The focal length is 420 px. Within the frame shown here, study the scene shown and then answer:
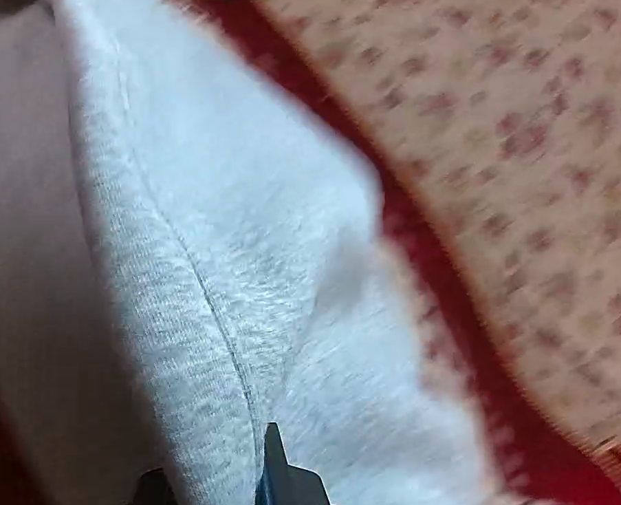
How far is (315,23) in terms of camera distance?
0.53m

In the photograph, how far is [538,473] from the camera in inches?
15.23

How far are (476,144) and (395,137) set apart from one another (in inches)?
3.95

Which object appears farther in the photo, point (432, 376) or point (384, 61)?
point (384, 61)

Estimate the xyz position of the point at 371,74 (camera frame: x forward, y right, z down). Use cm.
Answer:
(51.3, 8.7, -23.1)

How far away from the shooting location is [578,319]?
1.447 ft

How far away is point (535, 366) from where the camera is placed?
455 mm

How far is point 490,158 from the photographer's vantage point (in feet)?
1.56

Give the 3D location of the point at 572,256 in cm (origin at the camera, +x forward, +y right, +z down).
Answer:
(45.0, 32.5, -1.0)

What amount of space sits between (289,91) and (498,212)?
11.60 inches

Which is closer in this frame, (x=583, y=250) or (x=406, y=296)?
(x=406, y=296)

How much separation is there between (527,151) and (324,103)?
26.0 cm

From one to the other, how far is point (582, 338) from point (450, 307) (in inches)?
7.51

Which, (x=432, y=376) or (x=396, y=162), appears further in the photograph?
(x=396, y=162)

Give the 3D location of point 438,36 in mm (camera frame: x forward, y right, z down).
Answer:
(493, 180, -289)

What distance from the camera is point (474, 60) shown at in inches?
18.90

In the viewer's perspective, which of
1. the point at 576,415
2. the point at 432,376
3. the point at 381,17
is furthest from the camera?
the point at 381,17

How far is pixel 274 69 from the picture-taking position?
0.53 metres

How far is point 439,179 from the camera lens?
1.613 feet

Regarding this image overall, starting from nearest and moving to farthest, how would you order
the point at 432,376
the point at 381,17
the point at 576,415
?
the point at 432,376 → the point at 576,415 → the point at 381,17

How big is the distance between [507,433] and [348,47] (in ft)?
1.66

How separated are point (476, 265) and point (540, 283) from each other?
0.282ft

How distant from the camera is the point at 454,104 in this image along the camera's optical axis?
0.49 metres
